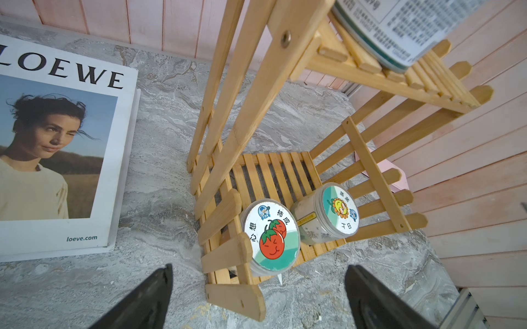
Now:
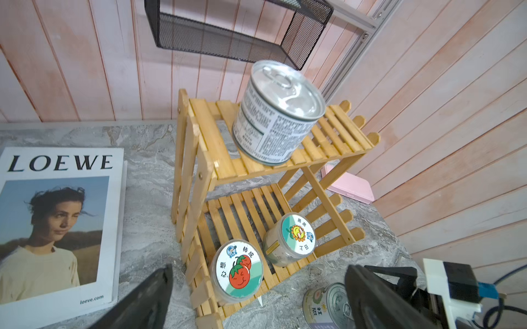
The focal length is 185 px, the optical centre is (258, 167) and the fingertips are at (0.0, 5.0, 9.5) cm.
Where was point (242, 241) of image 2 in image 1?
[277, 203]
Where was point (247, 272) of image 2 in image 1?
[281, 241]
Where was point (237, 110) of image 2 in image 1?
out of view
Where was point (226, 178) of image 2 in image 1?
[333, 50]
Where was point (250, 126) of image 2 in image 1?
out of view
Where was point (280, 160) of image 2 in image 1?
[406, 60]
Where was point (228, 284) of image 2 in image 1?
[258, 251]
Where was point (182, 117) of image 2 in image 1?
out of view
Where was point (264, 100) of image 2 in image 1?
out of view
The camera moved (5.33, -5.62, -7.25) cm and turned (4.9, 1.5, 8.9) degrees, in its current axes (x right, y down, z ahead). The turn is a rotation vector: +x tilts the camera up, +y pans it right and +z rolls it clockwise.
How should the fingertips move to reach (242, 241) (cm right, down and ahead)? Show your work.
In image 1: (277, 203)
Lens distortion: small
Without the rotation = (277, 203) rotated by (-4.9, -1.5, -8.9) degrees = (279, 216)
Disparity in x = 279 - 242 = 37 px
Pixels from centre = 279 - 258 = 21 px
Depth = (focal length × move right - pixels from centre × move ahead) / disparity = (185 × 5.33 - 21 × (-7.25)) / 37 = (986.05 - (-152.25)) / 37 = 1138.3 / 37 = 30.8 cm
Right of the camera ≈ -2.7 cm
Down from the camera ≈ 11.4 cm
Offset = (right, down, depth) - fingertips = (-2.7, 11.4, 30.8) - (0.0, 5.0, 9.5) = (-2.7, 6.4, 21.3) cm
If I closed now, would that point be between the fingertips? no
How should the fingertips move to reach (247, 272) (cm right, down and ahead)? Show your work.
In image 1: (281, 241)
Lens distortion: small
Without the rotation = (281, 241) rotated by (-4.9, -1.5, -8.9) degrees = (290, 255)
Disparity in x = 290 - 247 = 43 px
Pixels from centre = 290 - 258 = 32 px
Depth = (focal length × move right - pixels from centre × move ahead) / disparity = (185 × 5.33 - 32 × (-7.25)) / 43 = (986.05 - (-232)) / 43 = 1218.05 / 43 = 28.3 cm
Right of the camera ≈ -1.8 cm
Down from the camera ≈ 14.9 cm
Offset = (right, down, depth) - fingertips = (-1.8, 14.9, 28.3) - (0.0, 5.0, 9.5) = (-1.8, 9.9, 18.8) cm
If I closed now, would that point be between the fingertips? no
